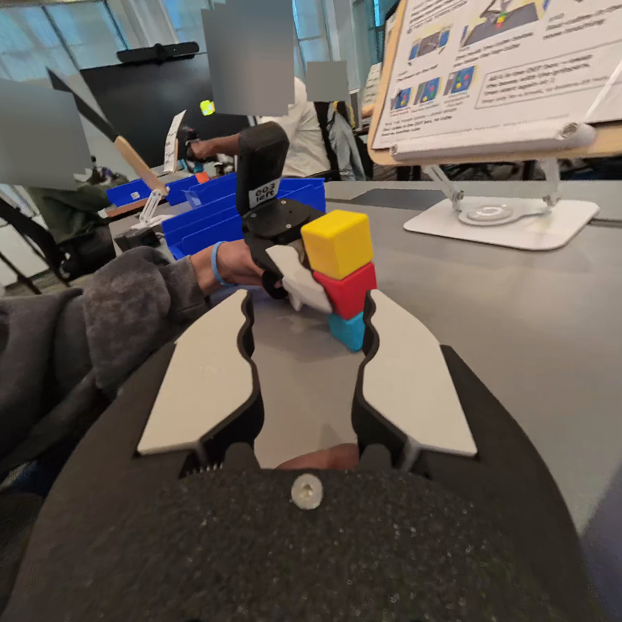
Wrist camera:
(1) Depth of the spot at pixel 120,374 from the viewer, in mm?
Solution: Approx. 308 millimetres.
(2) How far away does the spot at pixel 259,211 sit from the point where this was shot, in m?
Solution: Approx. 0.291 metres.
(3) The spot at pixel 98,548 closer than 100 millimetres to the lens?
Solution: Yes.
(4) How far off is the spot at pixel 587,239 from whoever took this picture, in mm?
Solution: Approx. 319 millimetres.
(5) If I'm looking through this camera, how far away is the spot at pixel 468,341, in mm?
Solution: Approx. 242 millimetres.
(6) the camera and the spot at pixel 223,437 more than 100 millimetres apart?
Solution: No.
